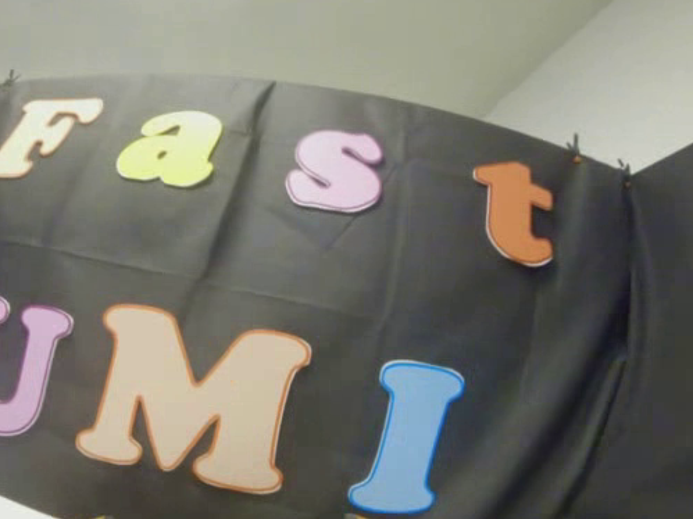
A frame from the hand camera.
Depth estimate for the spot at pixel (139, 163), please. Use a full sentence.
The spot at pixel (139, 163) appears at a camera distance of 34 in.
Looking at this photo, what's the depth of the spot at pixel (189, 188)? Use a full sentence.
Measured from the camera, the spot at pixel (189, 188) is 33 in away.
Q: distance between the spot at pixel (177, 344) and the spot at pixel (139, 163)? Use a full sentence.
From the spot at pixel (177, 344) to the spot at pixel (139, 163) it is 18 in.
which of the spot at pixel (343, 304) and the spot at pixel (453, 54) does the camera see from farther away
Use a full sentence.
Comparing the spot at pixel (343, 304) with the spot at pixel (453, 54), the object at greater depth is the spot at pixel (453, 54).
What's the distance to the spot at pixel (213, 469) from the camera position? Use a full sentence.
Relative to the camera, the spot at pixel (213, 469) sits at a depth of 25 in.
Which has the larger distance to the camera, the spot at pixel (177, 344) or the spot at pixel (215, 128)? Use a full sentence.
Measured from the camera, the farther of the spot at pixel (177, 344) and the spot at pixel (215, 128) is the spot at pixel (215, 128).
